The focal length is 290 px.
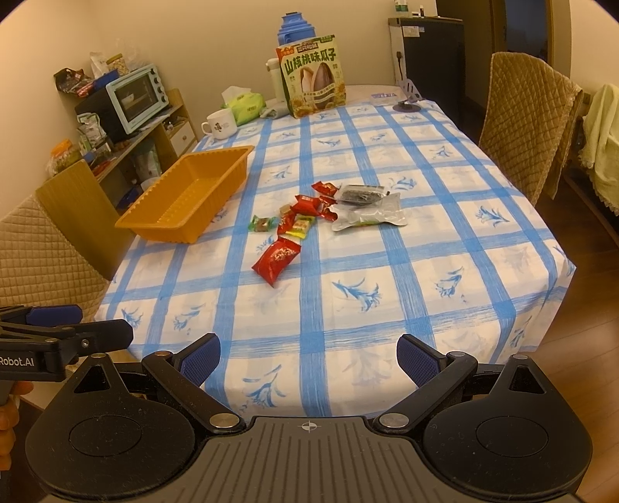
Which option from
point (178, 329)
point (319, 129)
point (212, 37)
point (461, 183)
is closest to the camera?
point (178, 329)

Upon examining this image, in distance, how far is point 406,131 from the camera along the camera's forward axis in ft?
2.070

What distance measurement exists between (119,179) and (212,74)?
31.06 inches

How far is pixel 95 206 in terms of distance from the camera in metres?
0.873

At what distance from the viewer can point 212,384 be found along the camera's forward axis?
11.95 inches

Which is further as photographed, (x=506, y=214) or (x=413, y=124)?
(x=413, y=124)

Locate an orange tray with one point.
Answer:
(163, 223)

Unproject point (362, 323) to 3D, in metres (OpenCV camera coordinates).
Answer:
(0.061, 0.063, 0.323)

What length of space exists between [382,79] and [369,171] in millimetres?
1152

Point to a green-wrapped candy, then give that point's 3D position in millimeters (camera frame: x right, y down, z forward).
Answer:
(262, 223), at (-75, -71, 462)

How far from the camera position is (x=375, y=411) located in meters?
0.276

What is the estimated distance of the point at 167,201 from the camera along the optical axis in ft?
1.935

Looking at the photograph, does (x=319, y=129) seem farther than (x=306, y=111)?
No

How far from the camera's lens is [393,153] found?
0.566m

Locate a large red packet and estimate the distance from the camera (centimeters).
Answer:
(277, 260), 38.3 centimeters

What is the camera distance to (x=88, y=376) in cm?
6.3

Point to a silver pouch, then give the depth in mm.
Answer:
(371, 219), 417 mm

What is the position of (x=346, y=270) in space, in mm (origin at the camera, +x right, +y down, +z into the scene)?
(50, 4, 379)

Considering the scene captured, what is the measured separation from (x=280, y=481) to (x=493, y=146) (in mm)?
1265

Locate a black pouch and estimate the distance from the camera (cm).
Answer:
[364,194], 44.7 cm

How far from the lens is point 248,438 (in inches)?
2.02

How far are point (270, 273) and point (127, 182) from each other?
4.968ft
